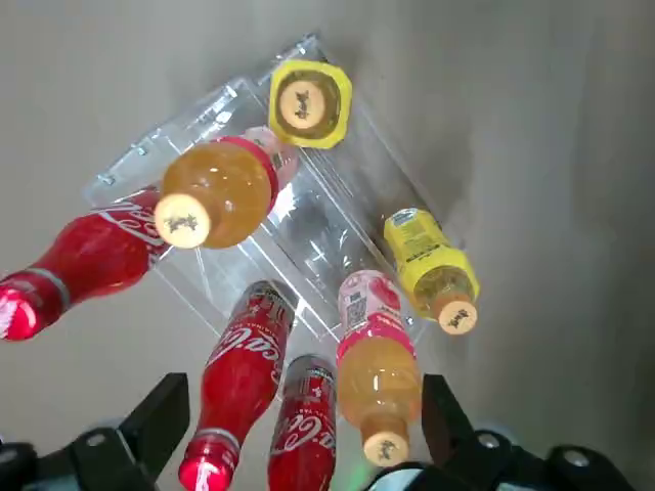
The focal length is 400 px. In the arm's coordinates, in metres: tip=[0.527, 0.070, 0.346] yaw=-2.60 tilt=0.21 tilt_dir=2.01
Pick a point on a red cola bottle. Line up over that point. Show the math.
Red cola bottle: pixel (110, 246)
Going straight down, the gripper lands at: (333, 198)
Offset right in the image ≈ -0.116 m
Offset up in the image ≈ 0.032 m, ignoring height (the point only appears below the landing spot because of the viewpoint)
Image right, in the arm's axes = (cos(yaw), sin(yaw)) = (cos(-2.60), sin(-2.60)) = (-0.857, -0.516)
Image up, in the arm's axes = (-sin(yaw), cos(yaw)) = (0.516, -0.857)
Move = offset right * image right + offset up * image up = -0.116 * (-0.857, -0.516) + 0.032 * (0.516, -0.857) = (0.116, 0.032) m
New position = tip + move = (0.527, 0.070) + (0.116, 0.032) = (0.643, 0.102) m
Distance to move = sqrt(0.116^2 + 0.032^2) = 0.120 m
Already lined up (within 0.02 m)? 0.120 >= 0.02, so no
